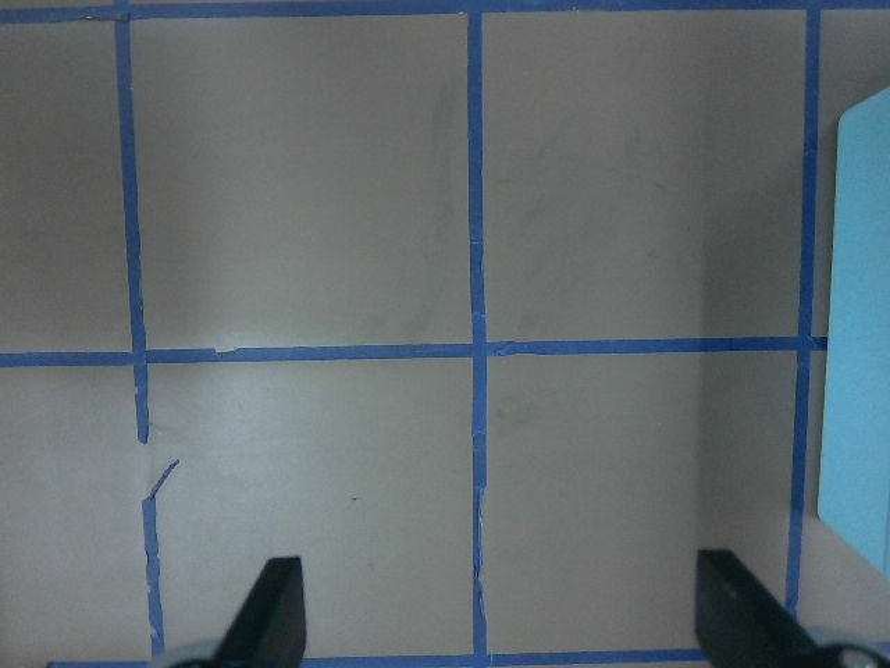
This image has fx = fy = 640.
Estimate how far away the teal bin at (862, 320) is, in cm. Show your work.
Real size ≈ 29.9 cm
Edge pixels: (853, 106), (853, 549)
Size in the image = 549 - 106 = 443 px
Distance = focal length · real size / size in the image = 640 · 29.9 / 443 = 43.2 cm
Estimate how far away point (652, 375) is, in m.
0.470
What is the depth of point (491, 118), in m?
0.449
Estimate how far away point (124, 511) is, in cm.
47.8
